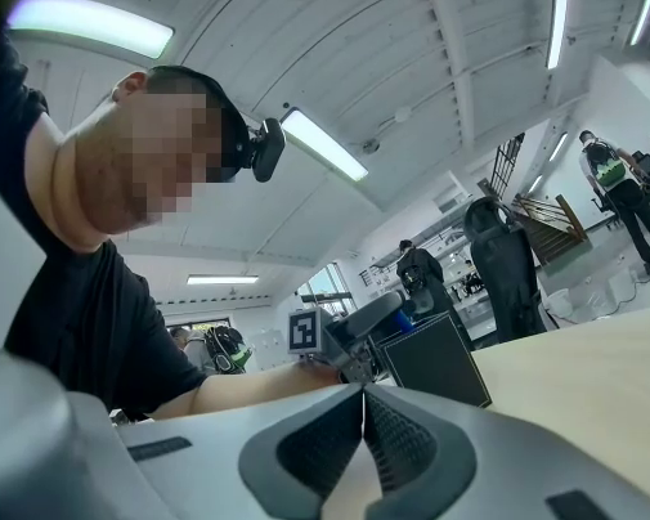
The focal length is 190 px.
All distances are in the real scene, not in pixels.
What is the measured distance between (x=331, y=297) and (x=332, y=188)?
9.731 feet

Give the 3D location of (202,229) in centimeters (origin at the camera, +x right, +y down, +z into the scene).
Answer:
(-160.3, -42.1, 244.6)

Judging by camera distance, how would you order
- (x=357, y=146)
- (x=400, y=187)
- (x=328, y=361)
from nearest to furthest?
(x=328, y=361)
(x=357, y=146)
(x=400, y=187)

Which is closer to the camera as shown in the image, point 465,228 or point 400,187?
point 465,228

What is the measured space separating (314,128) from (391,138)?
1243 mm

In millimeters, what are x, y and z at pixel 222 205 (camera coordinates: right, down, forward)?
(-1236, -666, 2271)

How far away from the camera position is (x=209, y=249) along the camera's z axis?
274.6cm

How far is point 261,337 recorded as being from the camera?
4129 mm

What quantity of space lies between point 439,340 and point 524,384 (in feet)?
0.461

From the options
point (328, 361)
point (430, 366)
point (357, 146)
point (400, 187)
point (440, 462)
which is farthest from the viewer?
point (400, 187)

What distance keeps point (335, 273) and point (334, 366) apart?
511.7 cm

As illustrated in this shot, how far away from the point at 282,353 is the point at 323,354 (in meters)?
4.570

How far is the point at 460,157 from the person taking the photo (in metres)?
2.607

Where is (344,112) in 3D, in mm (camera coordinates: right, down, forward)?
(141, -1520, 1797)

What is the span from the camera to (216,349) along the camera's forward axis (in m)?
1.492

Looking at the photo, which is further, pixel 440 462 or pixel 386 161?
pixel 386 161

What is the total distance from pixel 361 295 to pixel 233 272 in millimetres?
3073

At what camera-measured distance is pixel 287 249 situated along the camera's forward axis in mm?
3646

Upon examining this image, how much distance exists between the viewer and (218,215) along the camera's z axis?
238.2 cm

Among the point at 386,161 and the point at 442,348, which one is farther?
the point at 386,161

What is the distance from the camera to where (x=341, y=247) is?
3931 millimetres

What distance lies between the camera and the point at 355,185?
2672 mm

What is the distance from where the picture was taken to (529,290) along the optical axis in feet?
1.858
